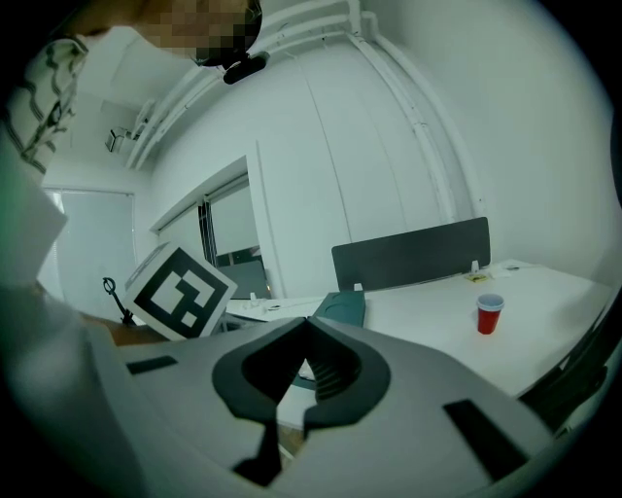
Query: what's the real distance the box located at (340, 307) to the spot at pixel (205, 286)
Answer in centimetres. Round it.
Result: 44 cm.
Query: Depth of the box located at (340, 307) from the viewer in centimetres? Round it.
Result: 46 cm.
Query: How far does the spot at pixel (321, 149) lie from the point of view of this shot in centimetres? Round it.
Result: 77 cm.
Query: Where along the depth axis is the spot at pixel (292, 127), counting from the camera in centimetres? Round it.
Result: 81 cm.
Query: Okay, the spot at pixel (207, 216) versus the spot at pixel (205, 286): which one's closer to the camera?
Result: The spot at pixel (205, 286).
